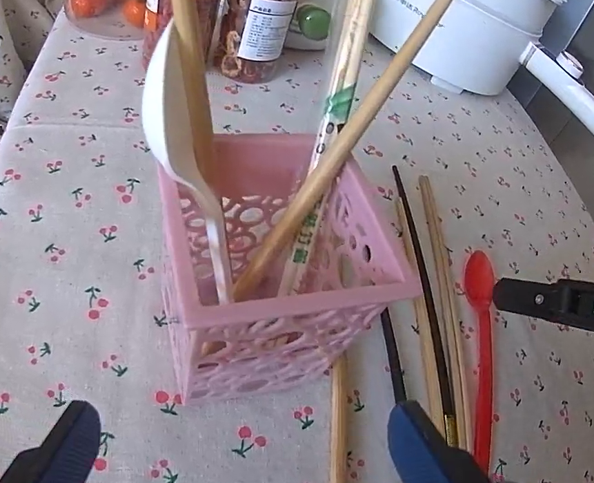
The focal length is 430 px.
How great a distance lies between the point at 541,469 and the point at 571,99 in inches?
15.24

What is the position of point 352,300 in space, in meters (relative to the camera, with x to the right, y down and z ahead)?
(0.017, 0.017, 0.125)

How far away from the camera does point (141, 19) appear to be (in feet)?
1.133

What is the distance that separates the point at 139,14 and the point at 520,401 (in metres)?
0.446

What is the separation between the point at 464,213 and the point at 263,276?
8.98 inches

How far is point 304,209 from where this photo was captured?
16.3 centimetres

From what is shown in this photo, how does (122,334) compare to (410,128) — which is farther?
(410,128)

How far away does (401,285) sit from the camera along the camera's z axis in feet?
0.437

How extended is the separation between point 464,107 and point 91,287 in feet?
1.411

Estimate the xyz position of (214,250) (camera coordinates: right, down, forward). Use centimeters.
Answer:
(-3.0, 0.3, 15.2)

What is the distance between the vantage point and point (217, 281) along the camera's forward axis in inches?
6.14

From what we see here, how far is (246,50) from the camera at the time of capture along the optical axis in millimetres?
321

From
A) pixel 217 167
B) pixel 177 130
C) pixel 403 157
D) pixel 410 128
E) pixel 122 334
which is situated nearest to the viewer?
pixel 177 130

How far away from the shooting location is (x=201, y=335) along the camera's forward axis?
12.1 centimetres

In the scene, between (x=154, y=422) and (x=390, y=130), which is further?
(x=390, y=130)

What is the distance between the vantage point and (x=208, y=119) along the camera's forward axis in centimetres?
13.4

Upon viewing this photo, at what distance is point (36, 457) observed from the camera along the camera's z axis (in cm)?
7.0
